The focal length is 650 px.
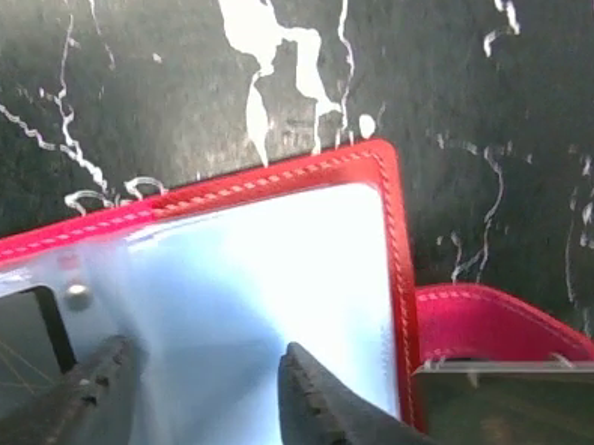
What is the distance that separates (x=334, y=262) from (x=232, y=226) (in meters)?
0.03

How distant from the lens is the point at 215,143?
0.14m

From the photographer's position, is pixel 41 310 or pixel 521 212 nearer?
pixel 41 310

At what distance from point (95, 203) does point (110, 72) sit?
2.7cm

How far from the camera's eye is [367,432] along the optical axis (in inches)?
3.55

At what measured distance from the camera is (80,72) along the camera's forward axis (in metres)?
0.13

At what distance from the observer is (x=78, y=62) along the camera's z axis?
0.13 metres

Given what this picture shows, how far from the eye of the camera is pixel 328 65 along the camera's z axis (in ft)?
0.49

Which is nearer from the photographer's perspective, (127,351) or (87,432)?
(87,432)

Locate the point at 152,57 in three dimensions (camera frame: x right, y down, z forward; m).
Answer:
(-0.030, -0.034, 0.134)

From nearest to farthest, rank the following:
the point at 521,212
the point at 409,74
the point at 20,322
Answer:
the point at 20,322 < the point at 409,74 < the point at 521,212

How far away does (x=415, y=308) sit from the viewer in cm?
16.5

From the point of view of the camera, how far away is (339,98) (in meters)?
0.15

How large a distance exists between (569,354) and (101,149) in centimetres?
11.7

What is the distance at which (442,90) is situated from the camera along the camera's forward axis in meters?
0.16

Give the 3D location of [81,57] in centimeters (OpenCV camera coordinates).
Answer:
(-4.3, -3.3, 12.8)

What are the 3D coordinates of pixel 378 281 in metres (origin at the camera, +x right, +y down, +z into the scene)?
(0.019, 0.014, 0.157)

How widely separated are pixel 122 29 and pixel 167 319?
0.06 metres

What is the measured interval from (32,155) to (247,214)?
4.7 centimetres

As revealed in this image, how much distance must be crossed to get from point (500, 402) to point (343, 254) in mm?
46

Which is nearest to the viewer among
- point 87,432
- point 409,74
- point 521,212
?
point 87,432

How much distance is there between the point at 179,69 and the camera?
137mm

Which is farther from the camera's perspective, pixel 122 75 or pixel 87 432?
pixel 122 75
